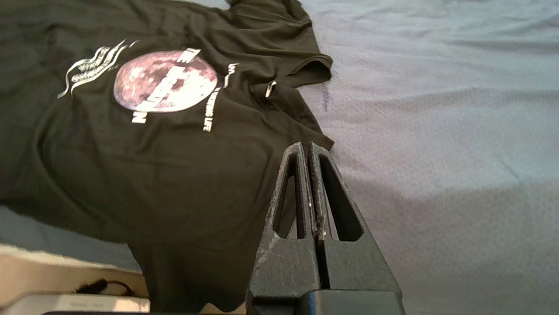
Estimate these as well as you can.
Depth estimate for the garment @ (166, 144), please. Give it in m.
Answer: 0.319 m
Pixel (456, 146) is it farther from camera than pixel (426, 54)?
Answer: No
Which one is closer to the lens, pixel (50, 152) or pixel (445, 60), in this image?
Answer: Pixel (50, 152)
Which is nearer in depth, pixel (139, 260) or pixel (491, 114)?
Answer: Pixel (491, 114)
